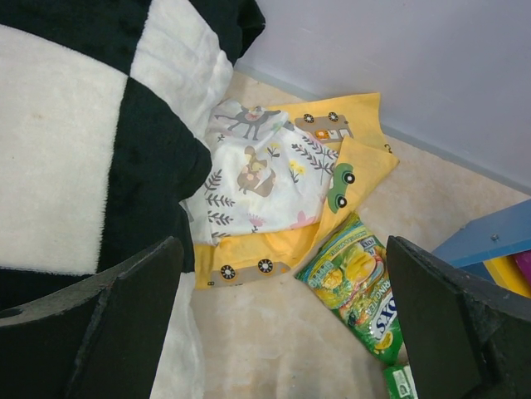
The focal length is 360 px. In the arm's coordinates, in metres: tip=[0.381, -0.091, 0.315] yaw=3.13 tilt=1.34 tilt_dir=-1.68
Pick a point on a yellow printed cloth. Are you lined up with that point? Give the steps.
Yellow printed cloth: at (252, 257)
Spot straight below the gripper: (192, 313)
Gap right in the picture ≈ 0.082 m
Gap up in the picture ≈ 0.085 m
Picture right, in the arm's axes = (cos(yaw), sin(yaw)) = (cos(3.13), sin(3.13)) = (-1.000, 0.012)
Picture up, in the arm's axes = (-sin(yaw), cos(yaw)) = (-0.012, -1.000)
Move = gap right × picture right + gap up × picture up = 0.082 × (-1.000, 0.012) + 0.085 × (-0.012, -1.000) = (-0.083, -0.084) m
Target = tip + move = (0.381, -0.091) + (-0.083, -0.084) = (0.298, -0.175) m
Distance to move = √((-0.083)² + (-0.084)²) = 0.118 m
Lined up (within 0.02 m)? 0.118 ≥ 0.02, so no
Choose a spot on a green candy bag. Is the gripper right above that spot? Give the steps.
Green candy bag: at (344, 274)
Spot straight below the gripper: (192, 313)
Gap right in the picture ≈ 0.204 m
Gap up in the picture ≈ 0.070 m
Picture right, in the arm's axes = (cos(yaw), sin(yaw)) = (cos(3.13), sin(3.13)) = (-1.000, 0.012)
Picture up, in the arm's axes = (-sin(yaw), cos(yaw)) = (-0.012, -1.000)
Move = gap right × picture right + gap up × picture up = 0.204 × (-1.000, 0.012) + 0.070 × (-0.012, -1.000) = (-0.205, -0.068) m
Target = tip + move = (0.381, -0.091) + (-0.205, -0.068) = (0.176, -0.159) m
Distance to move = √((-0.205)² + (-0.068)²) = 0.216 m
Lined up (within 0.02 m)? 0.216 ≥ 0.02, so no
